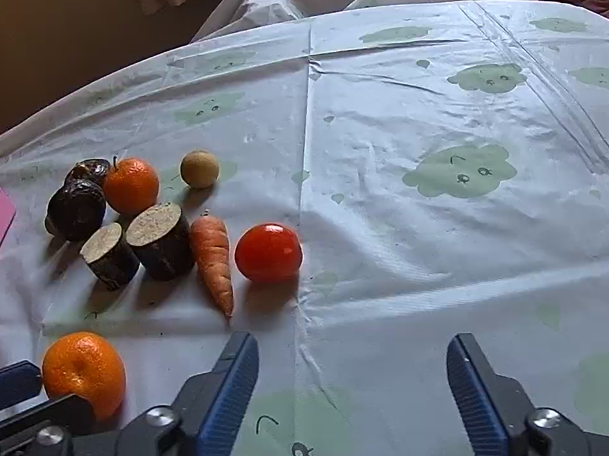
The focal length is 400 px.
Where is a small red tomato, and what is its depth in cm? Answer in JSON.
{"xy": [266, 254], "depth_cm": 17.2}
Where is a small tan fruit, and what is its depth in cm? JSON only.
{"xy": [199, 168], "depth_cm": 23.2}
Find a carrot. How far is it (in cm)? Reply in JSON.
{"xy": [210, 243], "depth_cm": 18.6}
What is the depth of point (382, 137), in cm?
24.6
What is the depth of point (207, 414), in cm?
7.6
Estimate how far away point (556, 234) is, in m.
0.177
